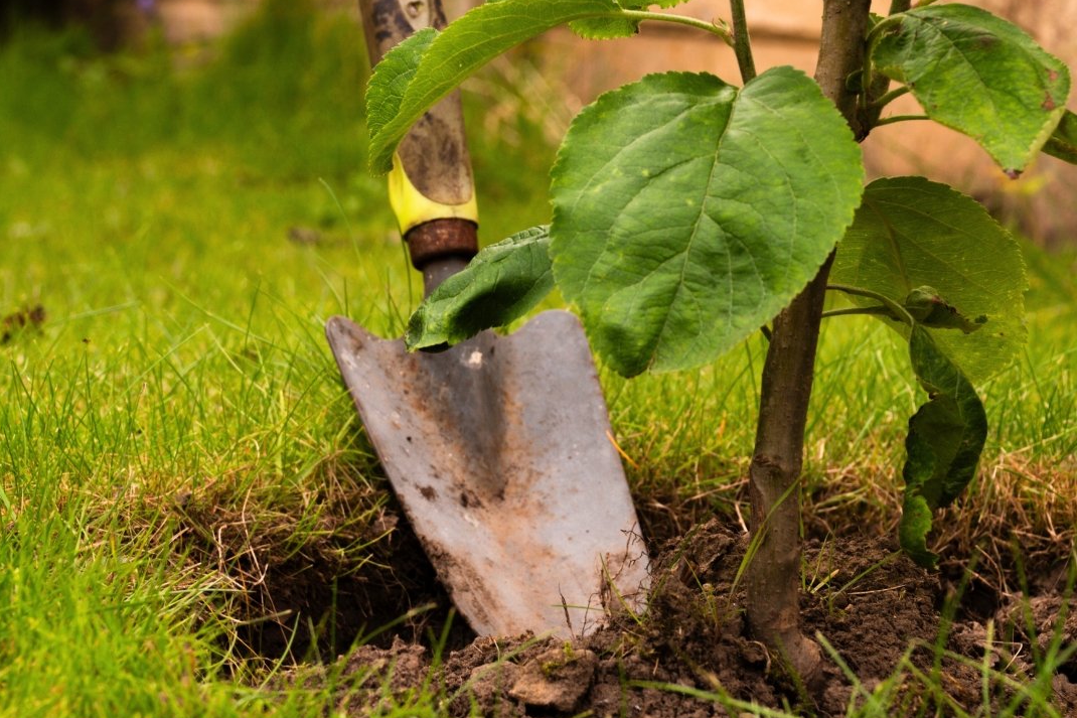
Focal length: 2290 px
- What does the green leaf at (696, 211) measure across? (Unit: inches) Roughly is fine. Digits only.
= 3
- Depth estimate for the trowel handle, please. (Unit: inches) Roughly is fine. Digits only.
= 37
- Which of these two is further from the camera: the garden trowel, the tree trunk at (803, 326)?
= garden trowel
- How much distance separates the camera from the thin branch at (896, 9)? (Unit: inches) Roughly is fine. Digits only.
= 29
